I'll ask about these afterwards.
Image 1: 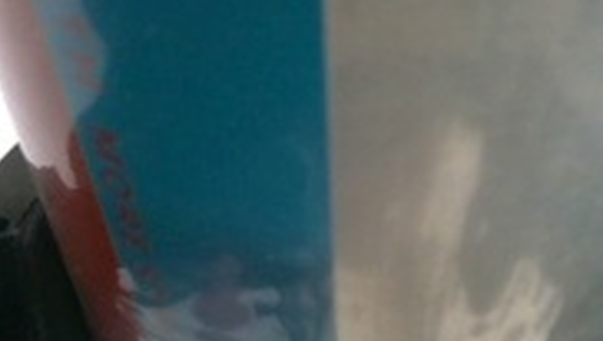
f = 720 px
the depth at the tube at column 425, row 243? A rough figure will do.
Approx. 5 cm
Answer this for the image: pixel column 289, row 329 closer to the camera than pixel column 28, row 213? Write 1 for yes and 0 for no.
1
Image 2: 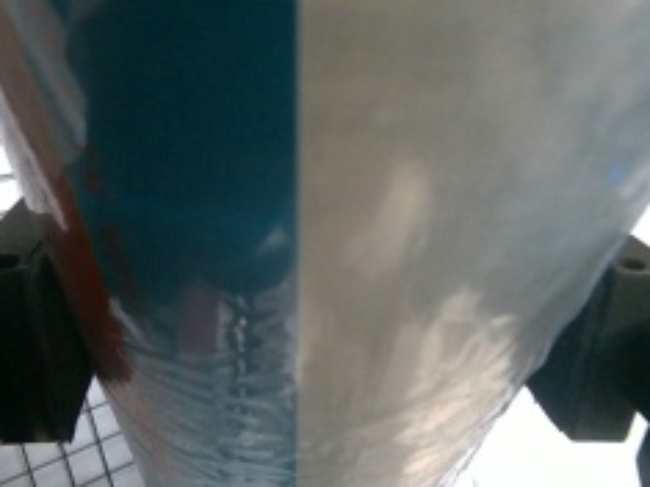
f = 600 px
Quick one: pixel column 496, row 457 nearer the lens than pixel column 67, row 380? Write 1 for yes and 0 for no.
0
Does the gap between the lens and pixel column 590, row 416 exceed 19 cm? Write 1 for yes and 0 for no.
0
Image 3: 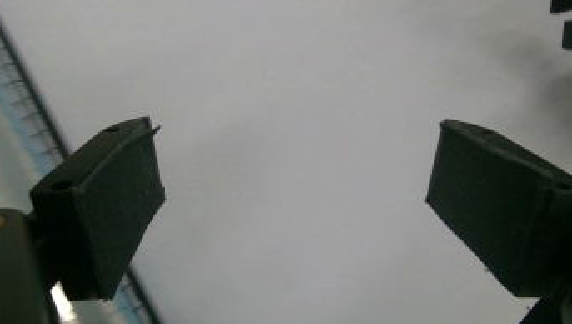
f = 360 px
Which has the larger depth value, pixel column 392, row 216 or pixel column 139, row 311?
Pixel column 392, row 216
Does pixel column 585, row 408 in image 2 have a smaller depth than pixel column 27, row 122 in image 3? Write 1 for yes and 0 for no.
1
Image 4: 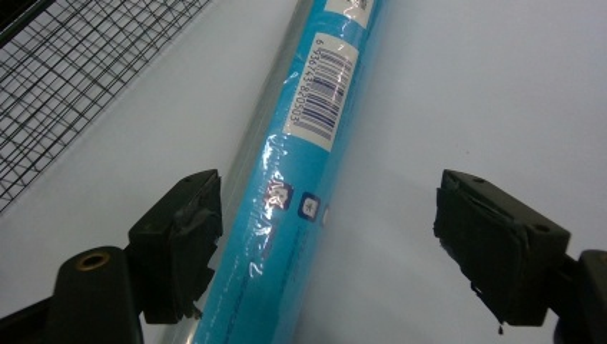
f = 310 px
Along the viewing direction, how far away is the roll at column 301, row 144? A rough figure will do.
Approx. 14 cm
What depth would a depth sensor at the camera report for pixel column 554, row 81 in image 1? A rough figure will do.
Approx. 5 cm
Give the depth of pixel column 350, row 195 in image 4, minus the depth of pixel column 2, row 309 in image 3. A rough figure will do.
14 cm
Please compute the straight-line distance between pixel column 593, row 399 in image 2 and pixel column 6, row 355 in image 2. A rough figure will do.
Approx. 8 cm
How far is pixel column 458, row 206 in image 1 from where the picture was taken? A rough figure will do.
Approx. 5 cm
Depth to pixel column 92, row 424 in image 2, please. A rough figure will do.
Approx. 21 cm
